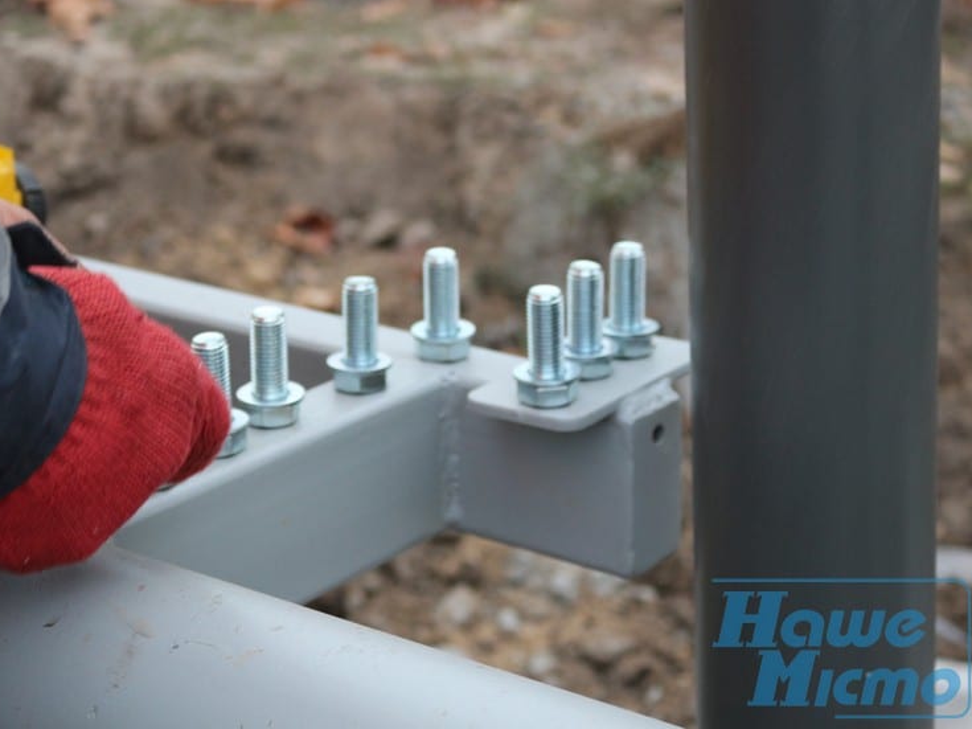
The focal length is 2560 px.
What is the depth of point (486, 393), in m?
1.181
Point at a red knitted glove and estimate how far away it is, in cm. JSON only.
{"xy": [103, 439], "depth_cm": 95.5}
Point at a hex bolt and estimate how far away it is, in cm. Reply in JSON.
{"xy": [221, 375], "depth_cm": 113.9}
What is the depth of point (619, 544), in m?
1.166
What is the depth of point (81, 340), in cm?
95.6
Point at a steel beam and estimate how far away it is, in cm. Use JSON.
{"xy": [415, 462], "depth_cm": 119.6}
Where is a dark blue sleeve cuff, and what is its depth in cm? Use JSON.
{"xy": [0, 404], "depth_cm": 91.8}
